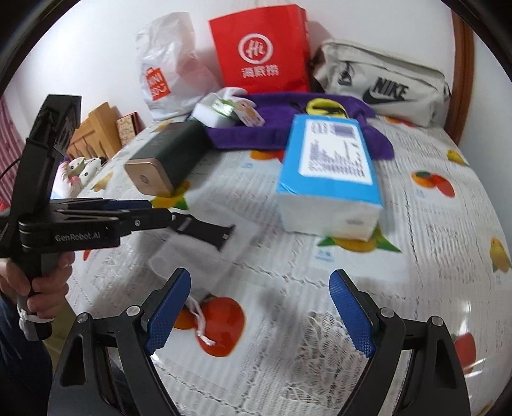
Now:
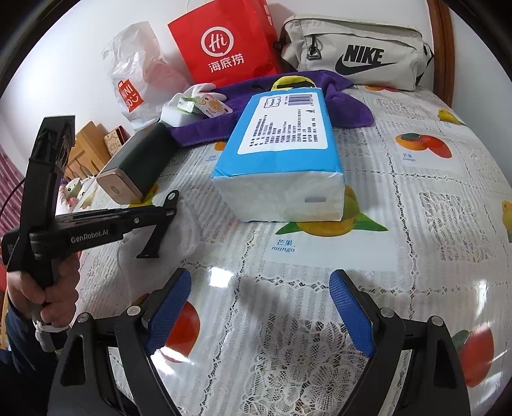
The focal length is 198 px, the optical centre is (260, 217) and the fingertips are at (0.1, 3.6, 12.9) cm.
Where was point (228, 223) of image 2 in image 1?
[273, 231]
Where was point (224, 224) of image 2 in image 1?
[268, 231]
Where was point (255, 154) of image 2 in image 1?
[317, 178]
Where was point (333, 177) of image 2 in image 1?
[375, 208]
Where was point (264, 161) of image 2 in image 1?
[325, 186]
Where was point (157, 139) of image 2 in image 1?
[193, 136]
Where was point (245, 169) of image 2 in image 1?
[308, 190]
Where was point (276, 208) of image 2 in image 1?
[321, 225]
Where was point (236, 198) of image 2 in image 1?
[292, 213]
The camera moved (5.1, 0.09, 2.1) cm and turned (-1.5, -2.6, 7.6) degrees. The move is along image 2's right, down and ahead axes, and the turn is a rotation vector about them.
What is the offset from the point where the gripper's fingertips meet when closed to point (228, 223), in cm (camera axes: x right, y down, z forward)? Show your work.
In image 1: (273, 231)
Lens distortion: small
Corrected for the turn = (273, 231) rotated by (1.5, 2.6, -7.6) degrees = (283, 223)
Parallax in x = 283 - 228 = 55 px
Pixels from centre = 283 - 260 = 23 px
Depth = (focal length · move right - pixels from centre · move ahead) / parallax = (198 · 5.1 - 23 · 2.1) / 55 = (1009.8 - 48.3) / 55 = 961.5 / 55 = 17.5 cm
Right of the camera = (x - centre x) · depth / focal length = (228 - 260) · 17.5 / 198 = -2.8 cm
Down from the camera = (y - centre y) · depth / focal length = (223 - 217) · 17.5 / 198 = 0.5 cm
Offset = (right, down, depth) - fingertips = (-2.8, 0.5, 17.5) - (0.1, 3.6, 12.9) = (-2.9, -3.1, 4.6) cm
Would closing now pinch that exact spot? no
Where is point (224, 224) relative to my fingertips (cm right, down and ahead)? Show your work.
In image 1: (268, 231)
Lens distortion: small
Corrected for the turn = (268, 231) rotated by (1.5, 2.6, -7.6) degrees = (278, 224)
Parallax in x = 278 - 224 = 54 px
Pixels from centre = 278 - 260 = 18 px
Depth = (focal length · move right - pixels from centre · move ahead) / parallax = (198 · 5.1 - 18 · 2.1) / 54 = (1009.8 - 37.8) / 54 = 972 / 54 = 18.0 cm
Right of the camera = (x - centre x) · depth / focal length = (224 - 260) · 18.0 / 198 = -3.3 cm
Down from the camera = (y - centre y) · depth / focal length = (224 - 217) · 18.0 / 198 = 0.6 cm
Offset = (right, down, depth) - fingertips = (-3.3, 0.6, 18.0) - (0.1, 3.6, 12.9) = (-3.4, -3.0, 5.1) cm
Would closing now pinch that exact spot? no
